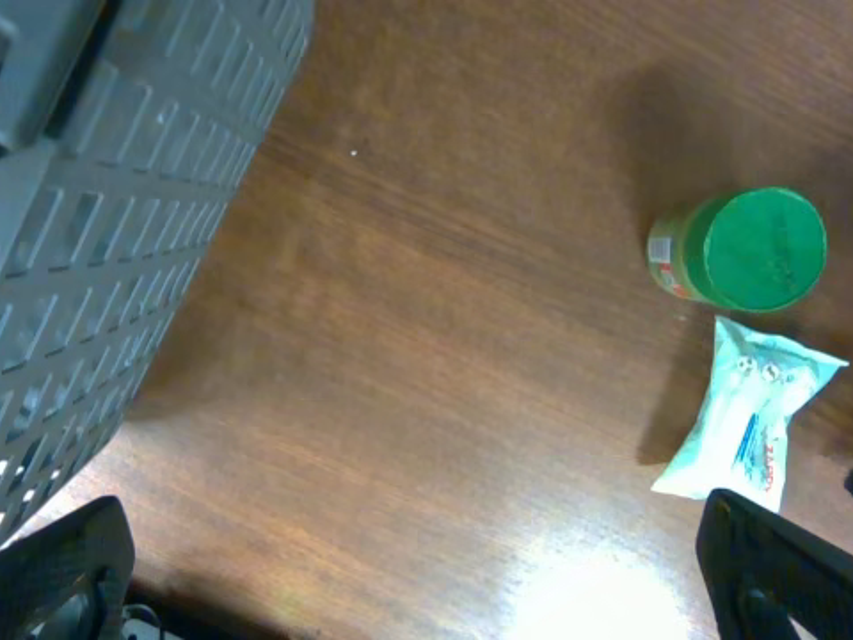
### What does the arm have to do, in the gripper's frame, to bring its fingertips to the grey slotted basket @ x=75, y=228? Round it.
Left 11 cm, then up 2 cm, then forward 11 cm.

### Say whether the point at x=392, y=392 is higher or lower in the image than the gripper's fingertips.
Higher.

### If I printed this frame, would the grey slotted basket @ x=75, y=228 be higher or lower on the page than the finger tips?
Higher.

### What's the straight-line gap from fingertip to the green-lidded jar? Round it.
Approximately 28 cm.

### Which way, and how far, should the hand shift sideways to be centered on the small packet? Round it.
Right 22 cm.

